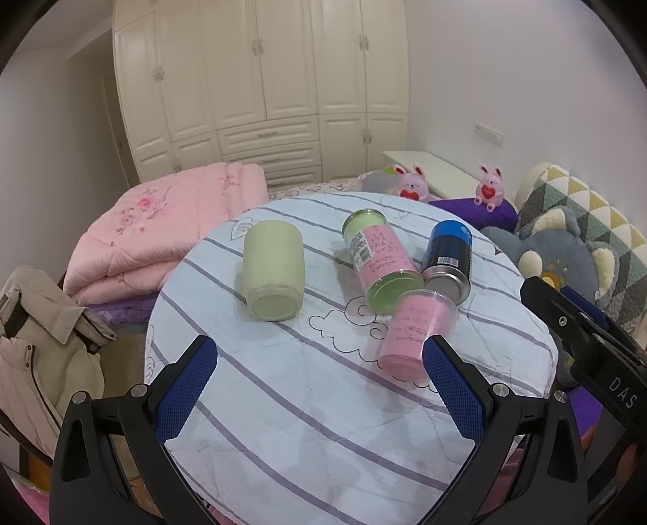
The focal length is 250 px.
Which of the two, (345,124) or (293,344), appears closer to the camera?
(293,344)

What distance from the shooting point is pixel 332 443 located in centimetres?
17.0

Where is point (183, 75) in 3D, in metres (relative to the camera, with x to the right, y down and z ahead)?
(-1.020, -1.448, 1.256)

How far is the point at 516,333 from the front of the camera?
0.223 metres

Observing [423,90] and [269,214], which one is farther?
[423,90]

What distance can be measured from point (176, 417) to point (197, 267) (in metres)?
0.333

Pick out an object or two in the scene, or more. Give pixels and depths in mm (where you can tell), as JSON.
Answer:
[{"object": "beige jacket", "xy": [36, 343]}, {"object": "striped cloth", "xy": [307, 404], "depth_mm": 201}, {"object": "pink label", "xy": [378, 263], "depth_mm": 255}, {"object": "clear pink cup", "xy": [412, 335]}, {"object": "blue-black can", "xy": [449, 260], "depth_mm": 248}, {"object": "pale green cup", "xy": [273, 270], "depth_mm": 258}]

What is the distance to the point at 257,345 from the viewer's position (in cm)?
25.3

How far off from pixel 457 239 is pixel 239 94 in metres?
1.909

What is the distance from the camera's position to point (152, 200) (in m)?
1.020

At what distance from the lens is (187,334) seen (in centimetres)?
26.3

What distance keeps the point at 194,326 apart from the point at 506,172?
1.461 metres

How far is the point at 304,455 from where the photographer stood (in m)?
0.162

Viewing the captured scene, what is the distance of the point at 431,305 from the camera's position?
208mm

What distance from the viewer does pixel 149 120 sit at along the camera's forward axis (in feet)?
4.596

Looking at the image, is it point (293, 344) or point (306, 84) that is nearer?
point (293, 344)

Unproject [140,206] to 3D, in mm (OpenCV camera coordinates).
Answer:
(-866, -294, 966)

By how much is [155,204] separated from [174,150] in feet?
3.301
